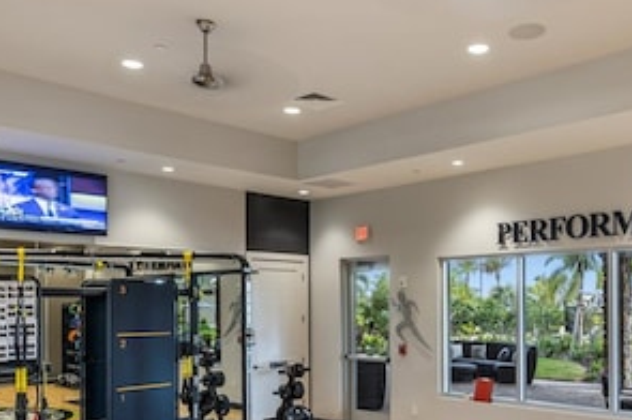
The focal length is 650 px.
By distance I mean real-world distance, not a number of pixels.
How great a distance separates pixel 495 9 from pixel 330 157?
3.55 meters

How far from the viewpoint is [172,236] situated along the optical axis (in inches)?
309

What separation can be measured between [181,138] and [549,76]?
366cm

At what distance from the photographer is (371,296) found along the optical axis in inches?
333

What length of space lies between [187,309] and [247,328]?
1.25 meters

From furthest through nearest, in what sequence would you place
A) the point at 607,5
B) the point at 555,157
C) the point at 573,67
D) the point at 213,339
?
the point at 213,339 > the point at 555,157 > the point at 573,67 > the point at 607,5

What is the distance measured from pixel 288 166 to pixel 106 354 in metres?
2.91

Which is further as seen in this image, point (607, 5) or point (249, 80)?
point (249, 80)

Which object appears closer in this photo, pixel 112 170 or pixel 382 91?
pixel 382 91

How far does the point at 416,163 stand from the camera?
6.89 metres

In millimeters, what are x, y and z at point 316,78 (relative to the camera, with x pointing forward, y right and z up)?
(5808, 34, 1093)

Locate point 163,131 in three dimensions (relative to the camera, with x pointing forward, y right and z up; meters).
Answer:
(6.87, -1.46, 0.73)

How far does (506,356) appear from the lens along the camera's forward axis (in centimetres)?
684

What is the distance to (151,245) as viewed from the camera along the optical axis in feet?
25.2

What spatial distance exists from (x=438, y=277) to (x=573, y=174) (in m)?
1.98

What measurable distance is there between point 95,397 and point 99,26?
4.35 m

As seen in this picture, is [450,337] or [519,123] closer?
[519,123]

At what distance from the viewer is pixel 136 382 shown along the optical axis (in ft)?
23.4

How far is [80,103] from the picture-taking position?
20.8 feet

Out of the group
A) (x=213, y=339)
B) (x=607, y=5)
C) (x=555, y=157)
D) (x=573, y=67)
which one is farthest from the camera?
(x=213, y=339)

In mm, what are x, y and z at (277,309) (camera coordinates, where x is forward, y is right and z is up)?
(8615, -482, -1343)

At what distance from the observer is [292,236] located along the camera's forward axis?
8962mm

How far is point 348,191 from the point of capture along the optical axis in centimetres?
854
